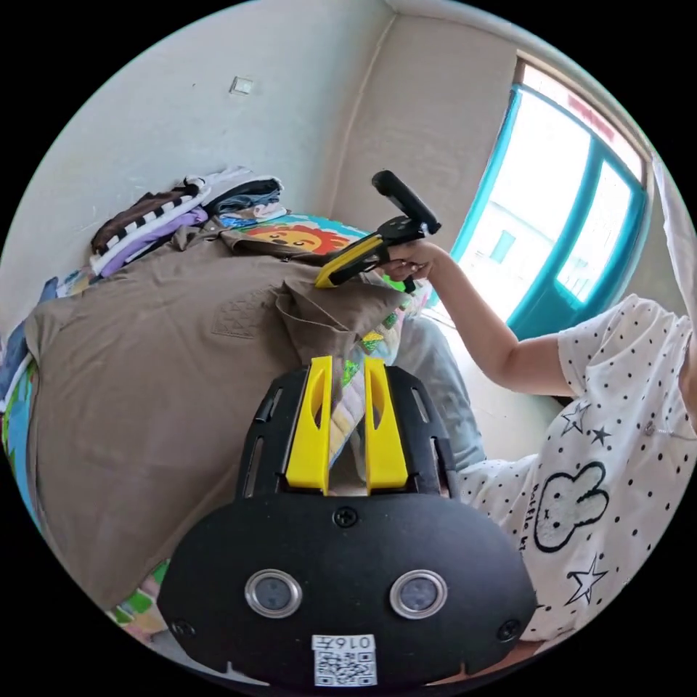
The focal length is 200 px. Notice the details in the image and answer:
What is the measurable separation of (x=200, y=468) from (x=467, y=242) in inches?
78.65

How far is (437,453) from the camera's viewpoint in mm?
69

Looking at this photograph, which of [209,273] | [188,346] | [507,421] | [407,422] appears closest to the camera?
[407,422]

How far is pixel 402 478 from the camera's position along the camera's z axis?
60 millimetres

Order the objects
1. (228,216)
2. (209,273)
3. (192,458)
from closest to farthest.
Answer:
1. (192,458)
2. (209,273)
3. (228,216)

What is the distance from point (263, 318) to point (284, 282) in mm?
97

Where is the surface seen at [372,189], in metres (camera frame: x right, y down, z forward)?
(0.180, -1.392, 1.388)

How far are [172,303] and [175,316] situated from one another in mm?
51

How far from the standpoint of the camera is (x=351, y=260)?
0.979 ft

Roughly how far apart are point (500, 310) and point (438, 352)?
1851 millimetres

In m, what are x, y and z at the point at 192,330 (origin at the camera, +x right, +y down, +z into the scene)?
(-0.246, -0.039, 0.260)

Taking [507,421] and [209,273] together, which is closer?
[209,273]

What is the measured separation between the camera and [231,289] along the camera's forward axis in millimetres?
344

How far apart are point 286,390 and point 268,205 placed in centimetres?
97.4

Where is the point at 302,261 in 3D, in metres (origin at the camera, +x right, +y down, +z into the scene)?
(-0.121, -0.233, 0.466)

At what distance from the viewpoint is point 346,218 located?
1615 mm

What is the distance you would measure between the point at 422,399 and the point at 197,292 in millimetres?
432

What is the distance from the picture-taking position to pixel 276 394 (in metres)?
0.091

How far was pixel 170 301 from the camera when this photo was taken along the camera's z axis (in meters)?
0.293

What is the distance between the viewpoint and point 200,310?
29.2 centimetres

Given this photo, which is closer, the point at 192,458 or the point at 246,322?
the point at 192,458

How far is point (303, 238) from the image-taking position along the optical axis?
61.4cm

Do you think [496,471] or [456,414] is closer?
[496,471]
